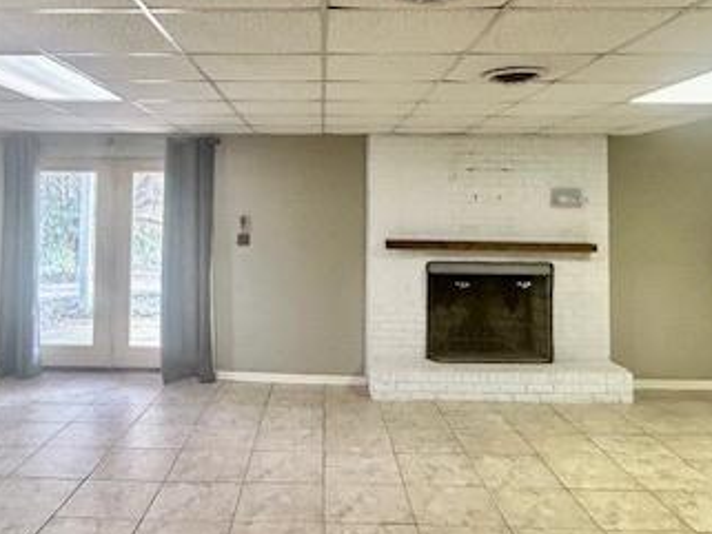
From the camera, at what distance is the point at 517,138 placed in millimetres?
6122

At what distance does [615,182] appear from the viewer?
631cm

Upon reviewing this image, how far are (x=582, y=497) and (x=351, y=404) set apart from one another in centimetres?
219

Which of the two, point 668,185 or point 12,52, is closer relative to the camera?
point 12,52

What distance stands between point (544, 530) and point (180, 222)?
13.4 feet

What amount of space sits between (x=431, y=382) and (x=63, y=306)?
375cm

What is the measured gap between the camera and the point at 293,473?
4.22 meters

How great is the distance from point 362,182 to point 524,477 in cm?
308

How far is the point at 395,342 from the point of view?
6.20 meters

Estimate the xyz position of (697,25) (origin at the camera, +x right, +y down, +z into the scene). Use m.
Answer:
(1.28, -0.92, 2.42)

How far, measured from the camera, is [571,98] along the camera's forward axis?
4.03m

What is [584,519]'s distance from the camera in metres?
3.77

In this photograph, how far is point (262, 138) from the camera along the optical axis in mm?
6159

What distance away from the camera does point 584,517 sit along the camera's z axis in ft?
12.4

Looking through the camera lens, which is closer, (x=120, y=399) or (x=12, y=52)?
(x=12, y=52)

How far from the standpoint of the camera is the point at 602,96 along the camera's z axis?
13.0ft

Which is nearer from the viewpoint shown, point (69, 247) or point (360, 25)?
point (360, 25)

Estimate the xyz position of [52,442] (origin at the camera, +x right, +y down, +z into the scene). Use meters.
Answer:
(-2.21, 1.24, 4.61)

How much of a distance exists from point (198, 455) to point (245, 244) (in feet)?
7.72

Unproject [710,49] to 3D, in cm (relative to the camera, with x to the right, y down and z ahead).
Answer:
(153, -96, 281)

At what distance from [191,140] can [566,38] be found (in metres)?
4.23
